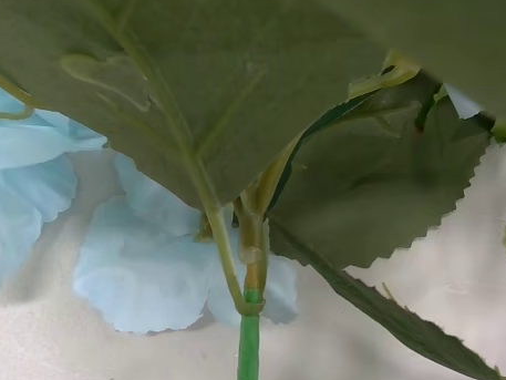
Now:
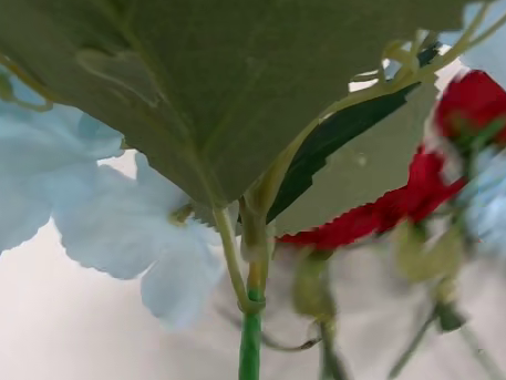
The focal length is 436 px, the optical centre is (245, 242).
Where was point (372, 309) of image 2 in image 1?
out of view
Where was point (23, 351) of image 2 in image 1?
out of view
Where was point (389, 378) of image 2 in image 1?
out of view
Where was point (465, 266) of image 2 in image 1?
out of view
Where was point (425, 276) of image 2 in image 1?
out of view
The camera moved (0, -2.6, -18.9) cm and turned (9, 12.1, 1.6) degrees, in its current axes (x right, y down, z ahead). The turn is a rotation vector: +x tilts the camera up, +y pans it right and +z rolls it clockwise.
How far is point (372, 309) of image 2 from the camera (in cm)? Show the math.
In image 1: out of view, so can't triangulate
Estimated depth ≈ 36.6 cm
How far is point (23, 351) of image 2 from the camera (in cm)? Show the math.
In image 1: out of view, so can't triangulate
Estimated depth ≈ 26.3 cm
